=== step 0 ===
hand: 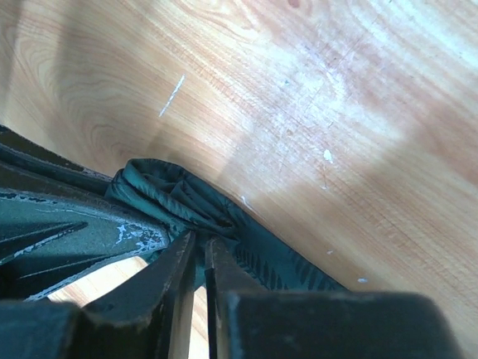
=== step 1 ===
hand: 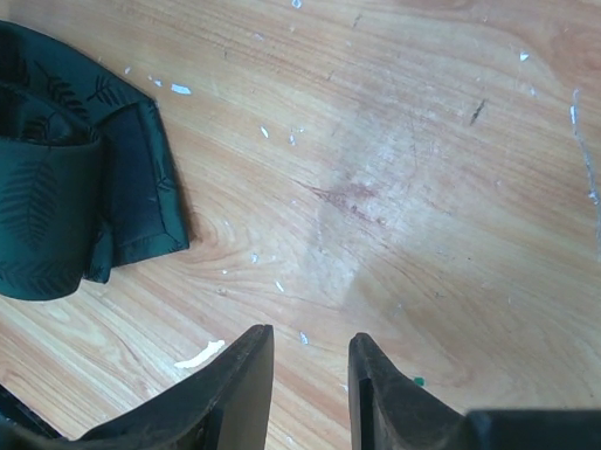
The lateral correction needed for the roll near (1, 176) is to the left.
